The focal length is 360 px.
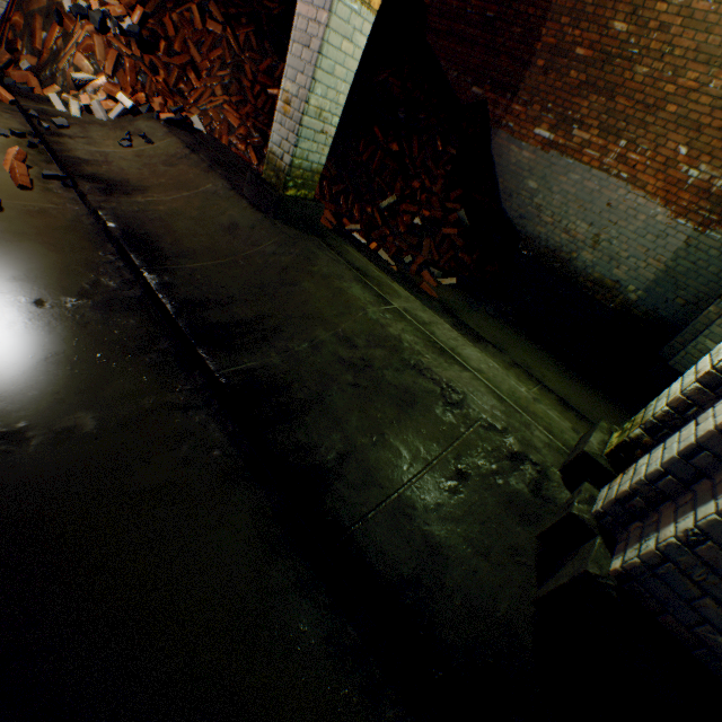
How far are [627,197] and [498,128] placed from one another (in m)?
2.67

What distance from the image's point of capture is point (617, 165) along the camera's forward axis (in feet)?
18.8

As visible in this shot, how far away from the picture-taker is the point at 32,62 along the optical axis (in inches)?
197

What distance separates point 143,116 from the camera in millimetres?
4906

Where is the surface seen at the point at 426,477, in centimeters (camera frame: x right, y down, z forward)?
(40, 72, 221)

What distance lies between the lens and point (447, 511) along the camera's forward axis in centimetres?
209

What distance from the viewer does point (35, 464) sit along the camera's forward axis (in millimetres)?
1620

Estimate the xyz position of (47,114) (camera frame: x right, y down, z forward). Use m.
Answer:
(-3.85, -3.03, 4.44)

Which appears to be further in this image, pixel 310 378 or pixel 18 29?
pixel 18 29

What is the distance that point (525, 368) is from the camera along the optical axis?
4.61 metres

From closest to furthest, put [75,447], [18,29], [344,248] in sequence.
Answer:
[75,447], [344,248], [18,29]

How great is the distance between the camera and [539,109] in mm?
6277

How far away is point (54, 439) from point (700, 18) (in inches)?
310

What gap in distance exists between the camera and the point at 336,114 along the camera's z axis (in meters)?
3.54

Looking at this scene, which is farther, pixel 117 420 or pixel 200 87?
pixel 200 87

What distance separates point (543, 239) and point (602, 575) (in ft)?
21.0

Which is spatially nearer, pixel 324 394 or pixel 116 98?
pixel 324 394

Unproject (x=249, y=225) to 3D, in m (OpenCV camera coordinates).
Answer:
(-1.12, -1.36, 3.62)

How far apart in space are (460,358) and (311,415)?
1393 mm

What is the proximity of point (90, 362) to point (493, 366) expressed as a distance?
2929 millimetres

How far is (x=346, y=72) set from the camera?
3.32 metres

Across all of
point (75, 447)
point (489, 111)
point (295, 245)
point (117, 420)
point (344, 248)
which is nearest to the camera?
point (75, 447)

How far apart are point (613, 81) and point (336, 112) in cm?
486
